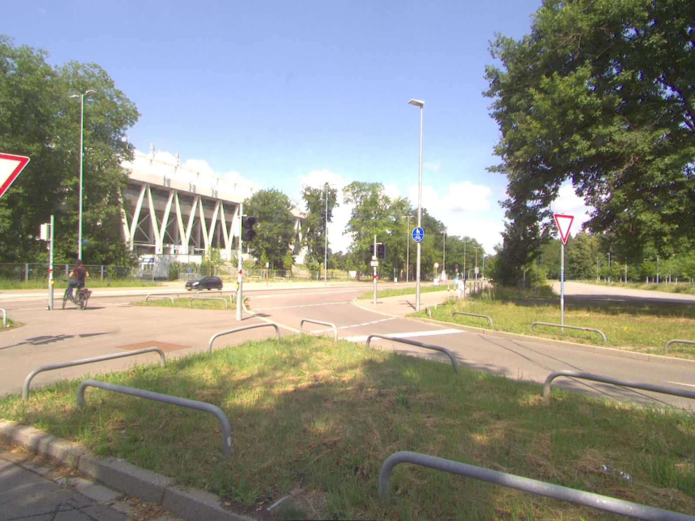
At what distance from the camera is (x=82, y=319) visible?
39.3 feet

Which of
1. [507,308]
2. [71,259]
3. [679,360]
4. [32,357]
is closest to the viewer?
[32,357]

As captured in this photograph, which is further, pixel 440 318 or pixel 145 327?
pixel 440 318

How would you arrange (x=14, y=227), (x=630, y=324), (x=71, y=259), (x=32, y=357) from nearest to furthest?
1. (x=32, y=357)
2. (x=630, y=324)
3. (x=14, y=227)
4. (x=71, y=259)

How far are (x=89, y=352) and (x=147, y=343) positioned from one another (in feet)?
4.14

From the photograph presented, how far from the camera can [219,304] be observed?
18.2 m

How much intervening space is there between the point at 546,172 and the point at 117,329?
17.3 metres

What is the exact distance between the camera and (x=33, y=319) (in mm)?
11862

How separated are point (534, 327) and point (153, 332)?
9902mm

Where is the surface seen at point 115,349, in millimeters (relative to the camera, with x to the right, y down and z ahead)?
(-4360, 1613, 7795)

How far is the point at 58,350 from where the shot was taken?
7625mm

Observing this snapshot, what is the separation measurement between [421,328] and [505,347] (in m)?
3.52

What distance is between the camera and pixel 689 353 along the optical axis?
867 cm

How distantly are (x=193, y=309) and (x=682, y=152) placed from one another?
1777 centimetres

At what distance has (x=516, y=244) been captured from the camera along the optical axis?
32.0 meters

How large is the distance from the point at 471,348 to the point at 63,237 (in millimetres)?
45057

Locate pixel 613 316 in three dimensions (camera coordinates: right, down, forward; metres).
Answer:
(10.01, 2.04, 16.54)

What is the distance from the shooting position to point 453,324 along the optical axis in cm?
1317

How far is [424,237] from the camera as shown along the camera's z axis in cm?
1787

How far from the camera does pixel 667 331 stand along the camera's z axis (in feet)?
39.2

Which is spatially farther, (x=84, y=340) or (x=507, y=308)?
(x=507, y=308)

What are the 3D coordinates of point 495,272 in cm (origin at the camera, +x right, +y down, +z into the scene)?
(1249, 104, 3664)

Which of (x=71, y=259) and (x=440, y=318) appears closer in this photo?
(x=440, y=318)
